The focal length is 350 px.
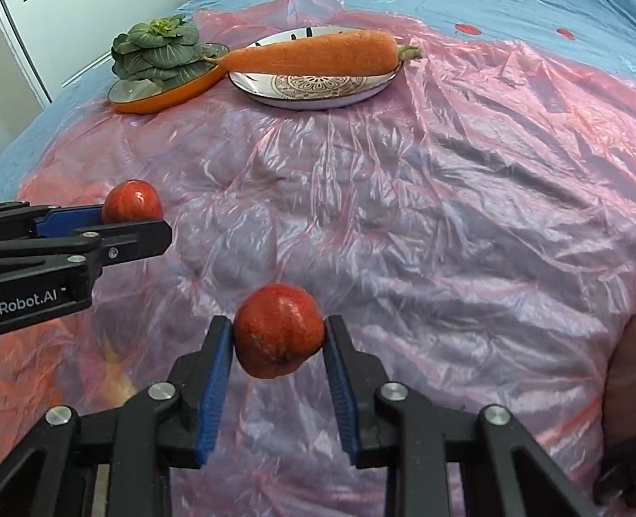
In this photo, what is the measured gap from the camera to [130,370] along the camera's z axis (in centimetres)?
17.3

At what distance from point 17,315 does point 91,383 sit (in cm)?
11.6

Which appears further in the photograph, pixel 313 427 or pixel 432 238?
pixel 432 238

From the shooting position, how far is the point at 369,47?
293mm

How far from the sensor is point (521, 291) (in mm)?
173

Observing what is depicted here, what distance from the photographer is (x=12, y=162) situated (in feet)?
1.146

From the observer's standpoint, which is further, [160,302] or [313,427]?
[160,302]

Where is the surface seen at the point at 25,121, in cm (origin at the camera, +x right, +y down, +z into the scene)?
(-85.3, -39.4, 70.1)

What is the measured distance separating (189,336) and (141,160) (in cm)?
18.1

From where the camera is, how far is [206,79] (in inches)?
13.79

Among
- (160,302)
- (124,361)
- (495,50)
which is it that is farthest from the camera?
(495,50)

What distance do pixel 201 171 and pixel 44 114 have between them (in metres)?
0.437

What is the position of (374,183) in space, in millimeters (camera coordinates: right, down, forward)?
(38, -49, 228)

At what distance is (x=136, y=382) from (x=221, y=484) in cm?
7.5

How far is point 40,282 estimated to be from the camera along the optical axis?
0.083 metres

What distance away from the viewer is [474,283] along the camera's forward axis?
0.180 meters

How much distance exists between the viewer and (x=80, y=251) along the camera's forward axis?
0.110m

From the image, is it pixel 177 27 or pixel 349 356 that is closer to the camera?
pixel 349 356

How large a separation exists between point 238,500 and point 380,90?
13.14 inches

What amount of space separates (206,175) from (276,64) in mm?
148

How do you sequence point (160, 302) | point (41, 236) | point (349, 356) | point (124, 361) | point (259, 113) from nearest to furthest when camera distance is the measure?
1. point (349, 356)
2. point (41, 236)
3. point (124, 361)
4. point (160, 302)
5. point (259, 113)

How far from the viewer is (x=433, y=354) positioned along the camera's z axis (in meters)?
0.165

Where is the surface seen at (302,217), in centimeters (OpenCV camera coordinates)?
(-1.0, -2.7, 22.5)
